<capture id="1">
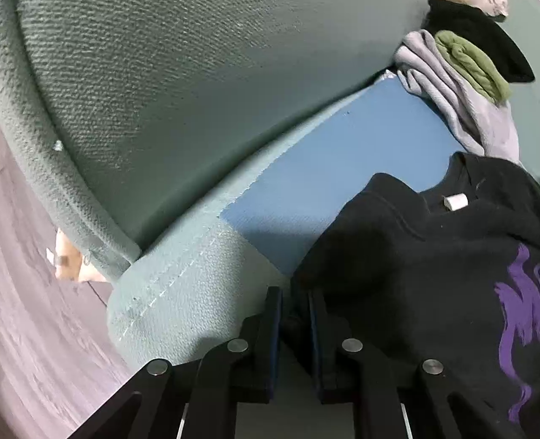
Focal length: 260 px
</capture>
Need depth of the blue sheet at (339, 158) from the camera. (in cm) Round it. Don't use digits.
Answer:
twenty-two centimetres
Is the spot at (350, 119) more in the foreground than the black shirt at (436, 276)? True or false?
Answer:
false
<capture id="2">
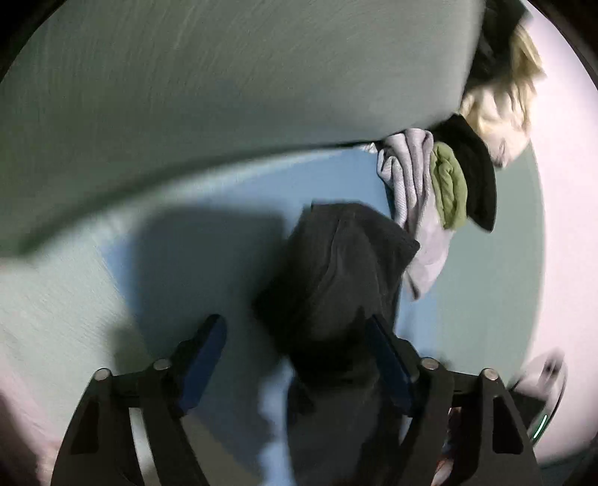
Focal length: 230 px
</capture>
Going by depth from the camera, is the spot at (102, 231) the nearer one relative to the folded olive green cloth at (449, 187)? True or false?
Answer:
true
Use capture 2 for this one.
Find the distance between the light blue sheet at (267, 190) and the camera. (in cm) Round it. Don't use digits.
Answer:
seventeen centimetres
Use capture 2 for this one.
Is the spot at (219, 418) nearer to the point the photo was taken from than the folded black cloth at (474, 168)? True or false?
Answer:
true
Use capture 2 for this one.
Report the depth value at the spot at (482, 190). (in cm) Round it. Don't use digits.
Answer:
thirty centimetres
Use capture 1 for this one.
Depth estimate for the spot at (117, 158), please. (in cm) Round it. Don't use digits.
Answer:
ten centimetres
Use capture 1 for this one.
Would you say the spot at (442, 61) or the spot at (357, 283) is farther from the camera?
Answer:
the spot at (442, 61)
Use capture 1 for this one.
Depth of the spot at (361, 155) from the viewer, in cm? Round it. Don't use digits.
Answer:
twenty-three centimetres
